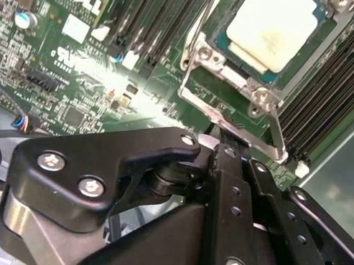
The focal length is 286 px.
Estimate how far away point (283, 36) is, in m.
0.170
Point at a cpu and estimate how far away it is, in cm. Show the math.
Position in the image: (272, 23)
Edges: (244, 2), (301, 46)
Span in the image = sqrt((301 - 244)**2 + (46 - 2)**2) = 72 px
Actual span ~ 4.3 cm
Depth = focal length * actual span / span in the image = 286 * 4.3 / 72 = 17.1 cm
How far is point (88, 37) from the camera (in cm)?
17.5
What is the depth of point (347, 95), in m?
0.194
